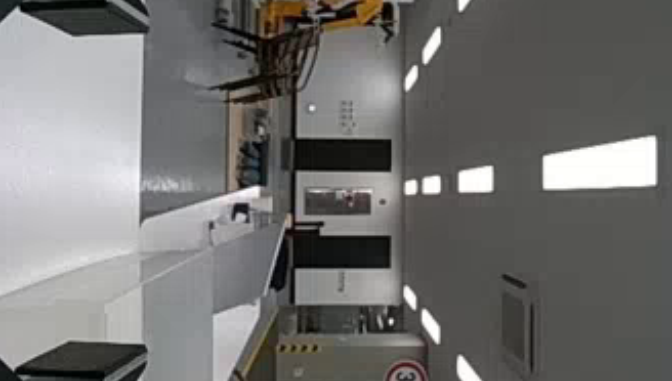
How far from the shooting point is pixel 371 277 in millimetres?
8537

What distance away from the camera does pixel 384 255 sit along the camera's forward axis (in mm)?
8557

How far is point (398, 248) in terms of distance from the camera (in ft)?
28.283

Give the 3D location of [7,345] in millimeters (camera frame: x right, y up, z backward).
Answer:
(-252, -119, -352)

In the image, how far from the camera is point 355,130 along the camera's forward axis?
8.383 metres

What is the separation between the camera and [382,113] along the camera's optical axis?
28.158 feet

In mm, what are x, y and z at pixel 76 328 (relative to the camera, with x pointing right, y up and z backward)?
(-207, -111, -364)

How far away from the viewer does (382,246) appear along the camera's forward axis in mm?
8528

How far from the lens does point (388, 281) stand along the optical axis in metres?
8.621

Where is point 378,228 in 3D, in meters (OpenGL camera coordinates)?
(0.814, -0.727, -8.500)

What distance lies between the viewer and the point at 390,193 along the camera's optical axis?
848.2 cm

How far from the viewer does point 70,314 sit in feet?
1.189
